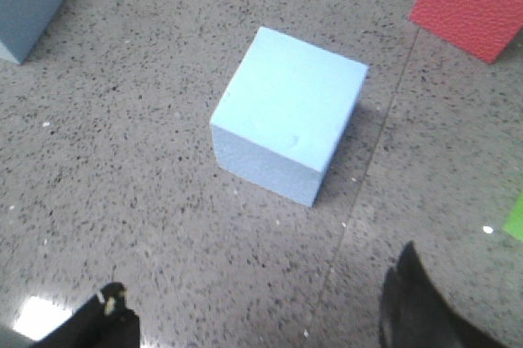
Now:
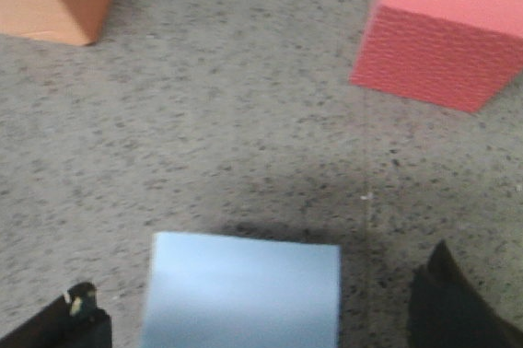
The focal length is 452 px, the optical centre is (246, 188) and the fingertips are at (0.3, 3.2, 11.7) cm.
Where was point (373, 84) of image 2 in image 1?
[425, 22]
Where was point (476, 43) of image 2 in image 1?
out of view
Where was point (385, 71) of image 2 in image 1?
[435, 10]
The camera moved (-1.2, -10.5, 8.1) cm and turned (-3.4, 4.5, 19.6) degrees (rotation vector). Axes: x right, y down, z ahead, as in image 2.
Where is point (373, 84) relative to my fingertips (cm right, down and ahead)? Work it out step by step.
Match in image 1: (425, 22)
Lens distortion: small
Without the rotation = (425, 22) rotated by (3.4, -4.5, -19.6) degrees = (320, -50)
Shift in y = -50 − 84 = -134 px
Pixels from centre = -50 − 188 = -238 px
Depth = (focal length × move down − pixels from centre × move ahead) / shift = (452 × (-10.5) − (-238) × 8.1) / (-134) = (-4746 − (-1927.8)) / (-134) = -2818.2 / (-134) = 21.0 cm
Right of the camera = (x − centre x) × depth / focal length = (373 − 246) × 21.0 / 452 = 5.9 cm
Down from the camera = (y − centre y) × depth / focal length = (84 − 188) × 21.0 / 452 = -4.8 cm
From the fingertips = (right, down, depth) − fingertips = (5.9, -4.8, 21.0) − (0.3, 3.2, 11.7) = (5.6, -8.0, 9.3) cm
Is that point where the fingertips would close? no
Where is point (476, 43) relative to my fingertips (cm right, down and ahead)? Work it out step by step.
Match in image 1: out of view, so can't triangulate
Estimated depth ≈ 16.9 cm
Right of the camera ≈ 8.5 cm
Down from the camera ≈ -5.3 cm
From the fingertips = (right, down, depth) − fingertips = (8.5, -5.3, 16.9) − (0.3, 3.2, 11.7) = (8.2, -8.5, 5.2) cm
Is that point where the fingertips would close? no
